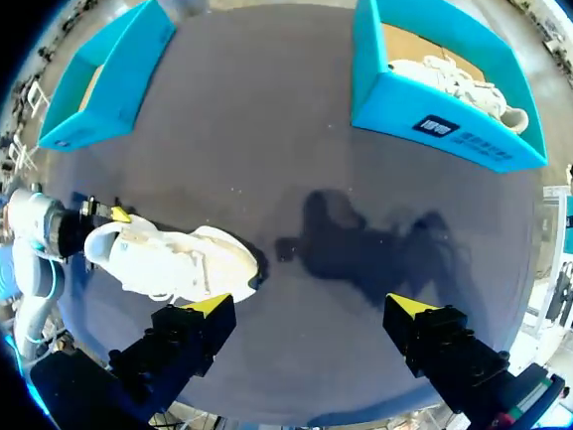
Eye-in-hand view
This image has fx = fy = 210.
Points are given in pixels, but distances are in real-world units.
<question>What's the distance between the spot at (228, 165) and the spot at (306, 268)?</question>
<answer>7.5 inches</answer>
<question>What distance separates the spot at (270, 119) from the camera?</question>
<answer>11.5 inches</answer>
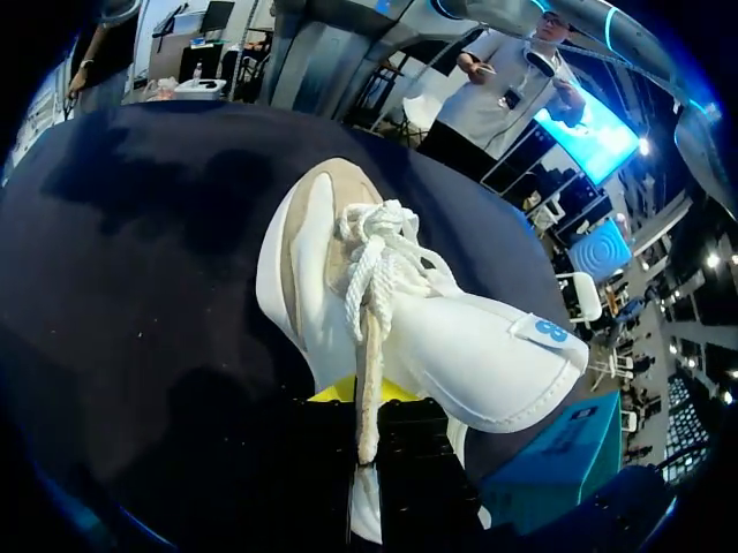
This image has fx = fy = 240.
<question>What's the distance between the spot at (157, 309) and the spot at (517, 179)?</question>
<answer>135.5 inches</answer>
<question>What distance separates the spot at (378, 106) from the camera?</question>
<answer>85.8 inches</answer>
